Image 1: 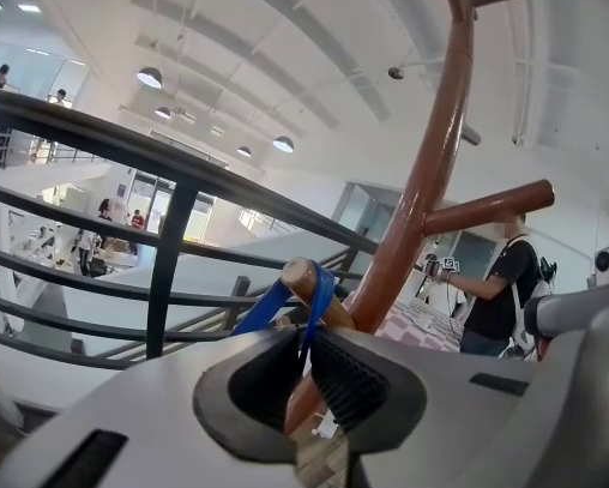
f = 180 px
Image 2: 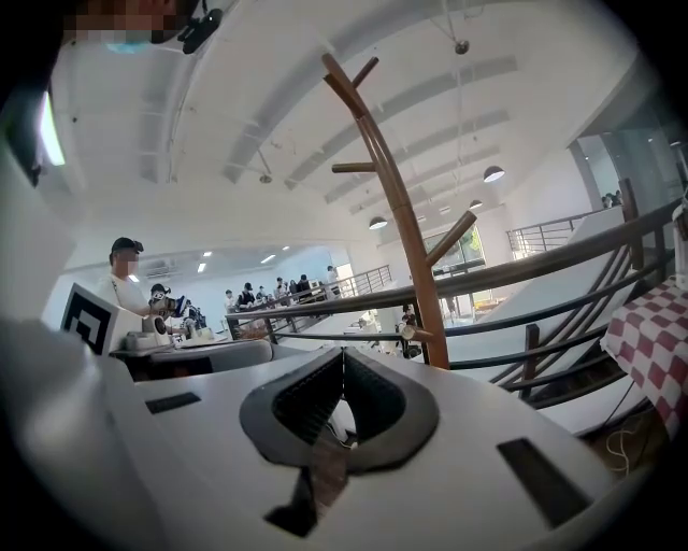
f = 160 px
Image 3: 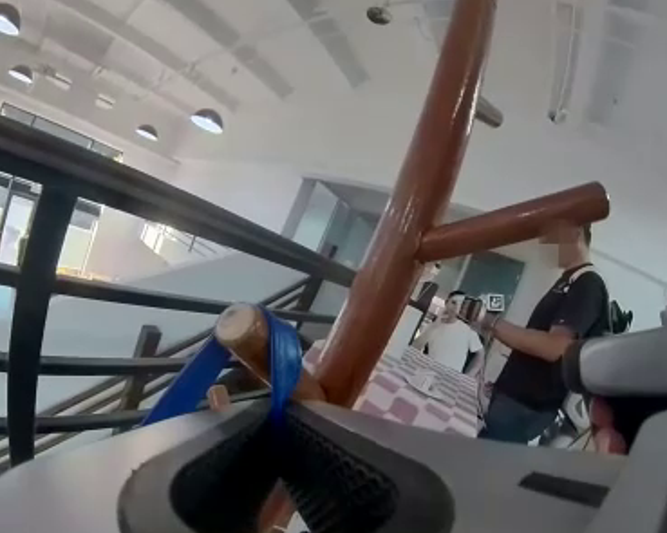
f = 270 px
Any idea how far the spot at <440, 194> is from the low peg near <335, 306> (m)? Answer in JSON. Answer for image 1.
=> {"value_m": 0.11}
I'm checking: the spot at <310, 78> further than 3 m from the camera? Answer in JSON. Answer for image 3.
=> {"value": true}
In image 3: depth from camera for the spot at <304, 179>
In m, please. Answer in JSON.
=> {"value_m": 4.20}
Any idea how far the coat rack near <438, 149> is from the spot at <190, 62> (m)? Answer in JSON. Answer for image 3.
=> {"value_m": 5.36}
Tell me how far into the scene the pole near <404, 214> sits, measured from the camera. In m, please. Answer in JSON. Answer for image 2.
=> {"value_m": 0.21}
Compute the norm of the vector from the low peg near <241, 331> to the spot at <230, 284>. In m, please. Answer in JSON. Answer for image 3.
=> {"value_m": 2.70}
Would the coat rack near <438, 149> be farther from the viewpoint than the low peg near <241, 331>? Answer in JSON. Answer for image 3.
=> {"value": true}
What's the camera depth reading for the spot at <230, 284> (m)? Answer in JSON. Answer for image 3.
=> {"value_m": 2.60}
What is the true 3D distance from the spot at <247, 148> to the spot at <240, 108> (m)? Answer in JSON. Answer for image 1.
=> {"value_m": 1.35}
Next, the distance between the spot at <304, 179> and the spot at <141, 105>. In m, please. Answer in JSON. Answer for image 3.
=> {"value_m": 3.87}
